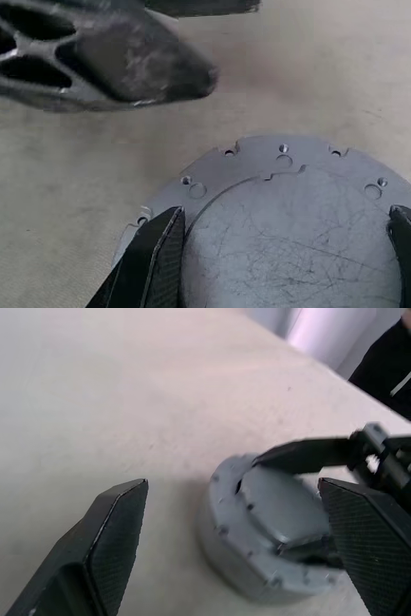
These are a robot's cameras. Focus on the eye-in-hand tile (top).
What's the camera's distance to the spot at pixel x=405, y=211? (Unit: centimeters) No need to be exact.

10 centimeters

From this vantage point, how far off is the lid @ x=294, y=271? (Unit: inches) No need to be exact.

4 inches

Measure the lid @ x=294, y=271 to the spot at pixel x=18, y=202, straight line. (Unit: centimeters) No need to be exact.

9 centimeters

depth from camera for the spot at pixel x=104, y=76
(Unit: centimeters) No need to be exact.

7 centimeters

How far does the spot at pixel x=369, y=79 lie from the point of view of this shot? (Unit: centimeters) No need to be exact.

16 centimeters

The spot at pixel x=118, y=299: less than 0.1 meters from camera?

Yes

